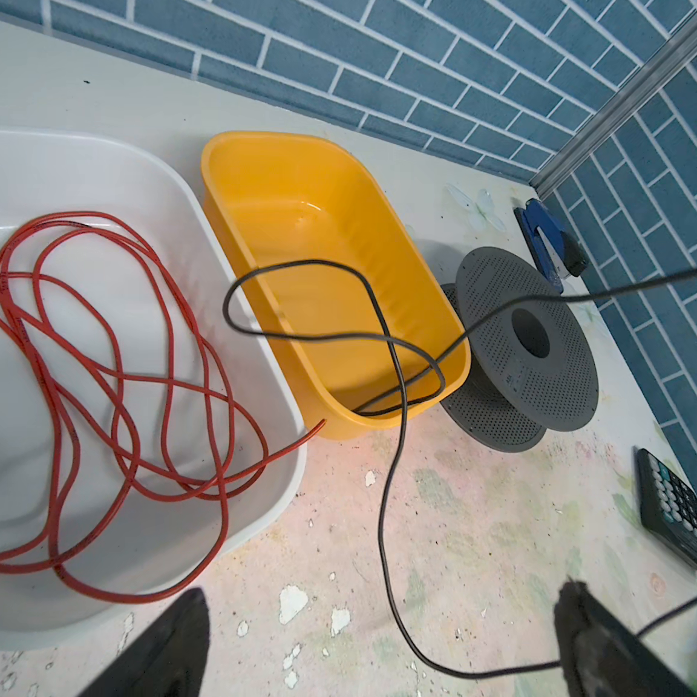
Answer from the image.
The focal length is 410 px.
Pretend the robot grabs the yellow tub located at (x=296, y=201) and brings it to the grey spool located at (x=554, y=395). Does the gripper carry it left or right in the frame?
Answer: right
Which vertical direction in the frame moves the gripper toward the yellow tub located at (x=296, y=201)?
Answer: up
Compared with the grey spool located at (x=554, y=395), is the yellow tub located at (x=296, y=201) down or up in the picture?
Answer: up
